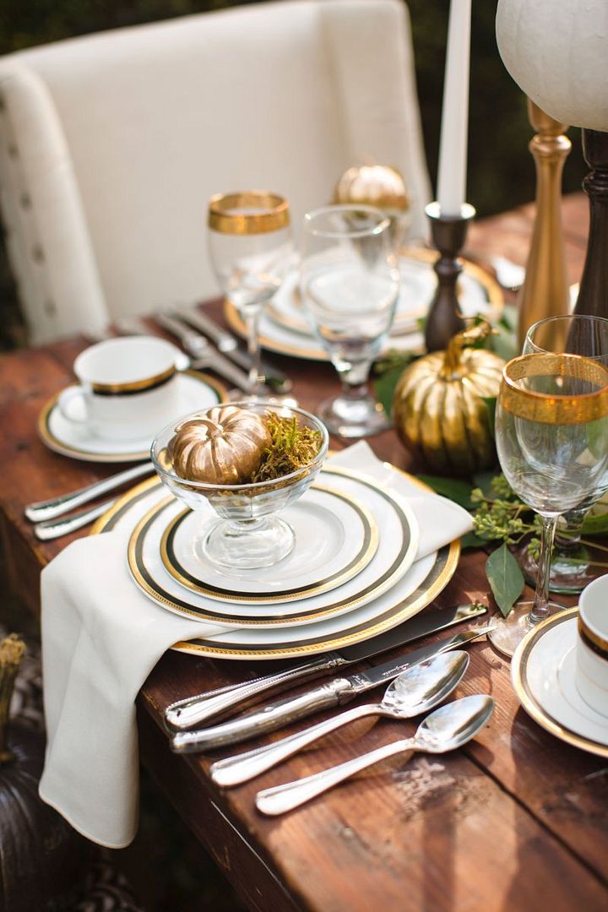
Please check if the clear wine glass @ (x=349, y=306)'s width goes beyond 15 cm. True or false?
false

What is the longest measurement of the silver butter knife @ (x=312, y=697)? Answer in centimeters.
21.6 cm

How far does the silver spoon @ (x=392, y=705) lie from the point of view of this shot? Answer in centimeters.
94.5 cm

I'm curious how long the silver spoon @ (x=392, y=705) is. Answer in centimeters.
17.6 cm

Length of the clear wine glass @ (x=349, y=306) (longest side)? Answer in centimeters.
20.2 cm

distance from camera to the clear wine glass @ (x=349, y=306)? Answer in centimeters.
135.1 cm

How long is the charger plate with gold rim @ (x=307, y=635)? Answer in centimeters.
22.3 cm

Estimate the camera's range to the draped linen napkin @ (x=123, y=658). Answer in centimeters.
99.3 cm

